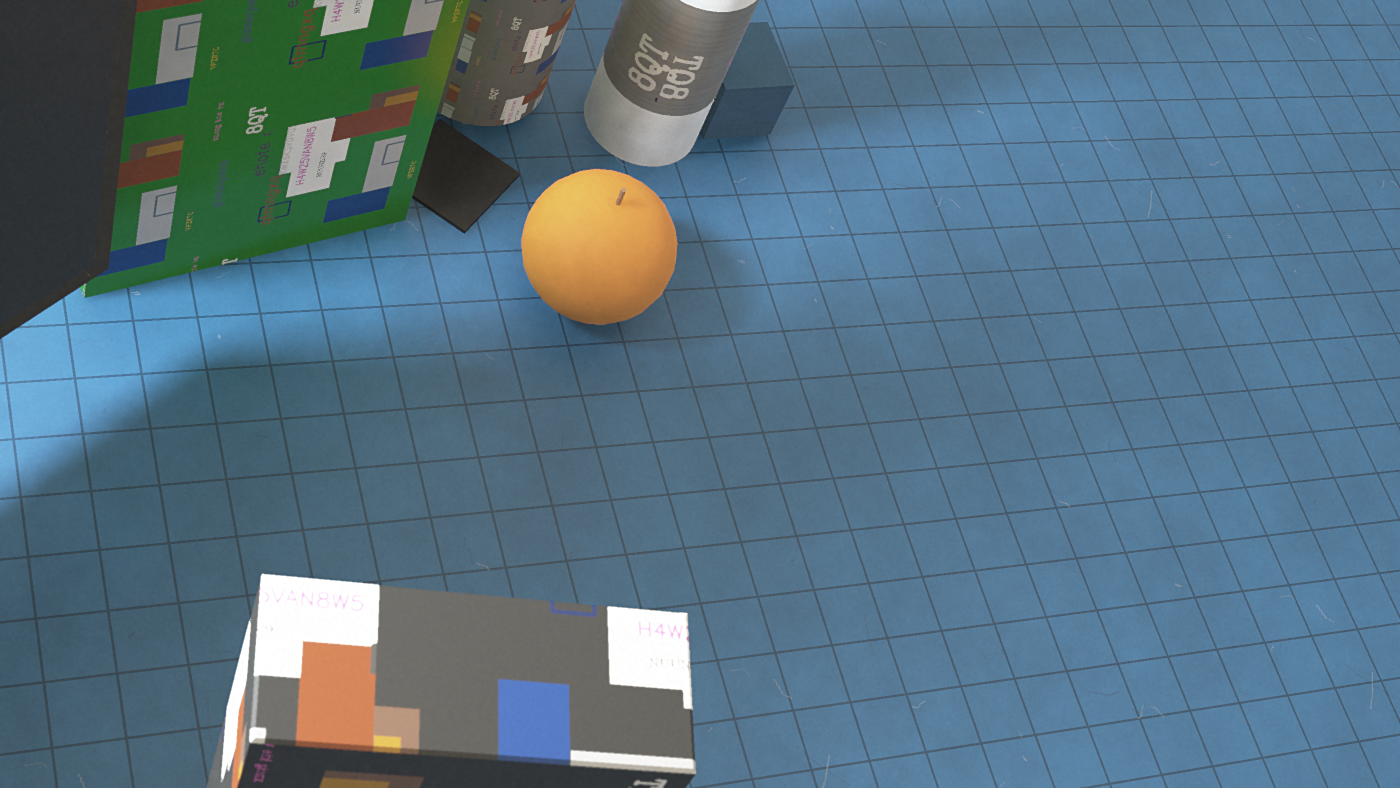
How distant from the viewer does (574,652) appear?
0.428 metres

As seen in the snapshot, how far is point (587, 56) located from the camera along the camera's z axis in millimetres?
1081

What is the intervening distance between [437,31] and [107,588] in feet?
0.876

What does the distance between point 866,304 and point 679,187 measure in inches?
4.38

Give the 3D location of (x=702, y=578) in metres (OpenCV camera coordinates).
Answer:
(0.001, 0.082, 0.929)

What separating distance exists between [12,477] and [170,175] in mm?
141

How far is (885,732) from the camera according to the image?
91.3 centimetres

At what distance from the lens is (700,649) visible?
2.982 ft

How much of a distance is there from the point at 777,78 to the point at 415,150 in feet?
0.688

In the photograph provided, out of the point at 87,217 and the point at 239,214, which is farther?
the point at 239,214

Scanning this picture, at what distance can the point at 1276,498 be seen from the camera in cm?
105.4

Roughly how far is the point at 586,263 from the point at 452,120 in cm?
14.1

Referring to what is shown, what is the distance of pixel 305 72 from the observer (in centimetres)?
85.4

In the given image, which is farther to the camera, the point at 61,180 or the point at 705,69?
the point at 705,69

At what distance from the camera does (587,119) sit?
105.3 cm

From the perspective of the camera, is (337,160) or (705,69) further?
(705,69)

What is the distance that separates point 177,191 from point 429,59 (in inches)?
4.74

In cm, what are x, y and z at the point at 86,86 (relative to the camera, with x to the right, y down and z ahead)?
(-21.3, -10.7, 72.2)

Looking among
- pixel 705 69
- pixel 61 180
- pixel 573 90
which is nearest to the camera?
pixel 61 180

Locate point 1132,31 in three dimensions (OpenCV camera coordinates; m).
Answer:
(0.253, -0.212, 1.219)

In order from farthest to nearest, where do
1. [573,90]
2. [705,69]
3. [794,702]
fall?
[573,90] → [705,69] → [794,702]

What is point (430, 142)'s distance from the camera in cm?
101.6

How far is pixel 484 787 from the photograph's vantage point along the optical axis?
1.386 feet
